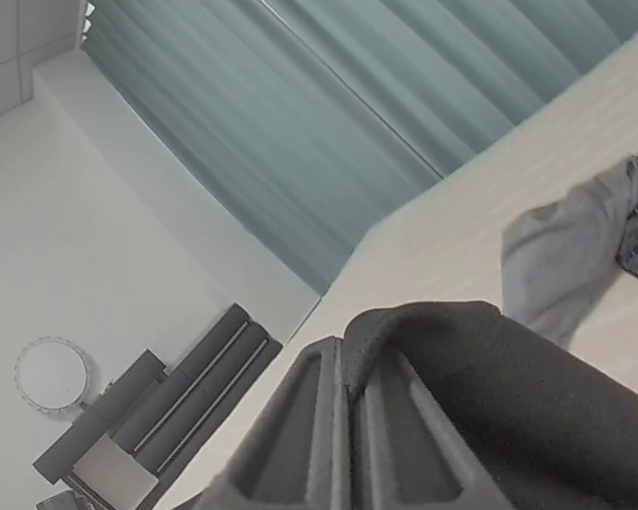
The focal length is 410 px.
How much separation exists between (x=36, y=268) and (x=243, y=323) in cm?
151.4

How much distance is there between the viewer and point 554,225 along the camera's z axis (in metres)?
0.484

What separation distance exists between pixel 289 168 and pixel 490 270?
5.982 ft

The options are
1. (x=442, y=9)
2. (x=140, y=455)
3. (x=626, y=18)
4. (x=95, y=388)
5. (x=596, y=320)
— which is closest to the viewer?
(x=596, y=320)

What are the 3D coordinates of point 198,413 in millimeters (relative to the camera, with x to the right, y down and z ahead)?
(-740, 1005, 2579)

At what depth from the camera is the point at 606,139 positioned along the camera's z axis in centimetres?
68.1

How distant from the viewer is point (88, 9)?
2.516 metres

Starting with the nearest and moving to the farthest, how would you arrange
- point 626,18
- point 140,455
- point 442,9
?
point 626,18 < point 442,9 < point 140,455

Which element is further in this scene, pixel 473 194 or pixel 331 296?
pixel 331 296

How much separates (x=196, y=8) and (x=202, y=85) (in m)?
0.506

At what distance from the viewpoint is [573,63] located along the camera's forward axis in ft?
4.035

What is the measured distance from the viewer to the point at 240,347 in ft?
9.397

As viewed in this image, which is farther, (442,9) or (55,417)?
(55,417)

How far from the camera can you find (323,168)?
2279 mm

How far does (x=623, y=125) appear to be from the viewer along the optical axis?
0.651 m

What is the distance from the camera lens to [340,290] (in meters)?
1.552

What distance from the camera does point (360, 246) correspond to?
1.809m

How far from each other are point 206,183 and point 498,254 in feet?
8.600

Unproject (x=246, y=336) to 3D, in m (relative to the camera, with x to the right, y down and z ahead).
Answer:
(-0.491, 0.570, 2.912)

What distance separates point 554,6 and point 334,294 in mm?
1315

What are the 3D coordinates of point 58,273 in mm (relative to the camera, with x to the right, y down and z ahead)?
(-1828, 219, 2726)

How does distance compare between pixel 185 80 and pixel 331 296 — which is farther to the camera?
pixel 185 80

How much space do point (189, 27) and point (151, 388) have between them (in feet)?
7.186
